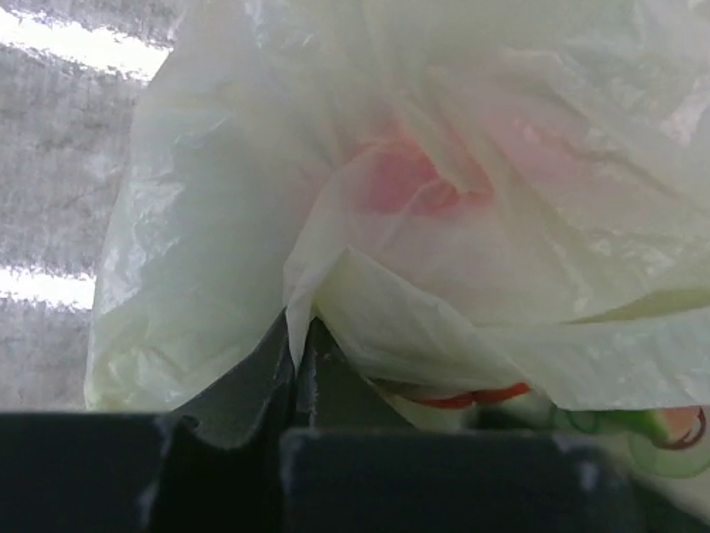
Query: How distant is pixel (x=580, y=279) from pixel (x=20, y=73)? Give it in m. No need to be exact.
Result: approx. 0.16 metres
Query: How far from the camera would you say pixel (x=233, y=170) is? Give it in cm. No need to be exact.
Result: approx. 15 centimetres
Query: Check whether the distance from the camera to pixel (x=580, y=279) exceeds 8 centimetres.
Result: yes
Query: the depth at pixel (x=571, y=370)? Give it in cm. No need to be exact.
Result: approx. 18 centimetres
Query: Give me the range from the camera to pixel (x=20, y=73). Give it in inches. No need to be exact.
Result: approx. 5 inches
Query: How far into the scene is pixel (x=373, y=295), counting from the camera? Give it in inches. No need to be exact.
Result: approx. 6 inches
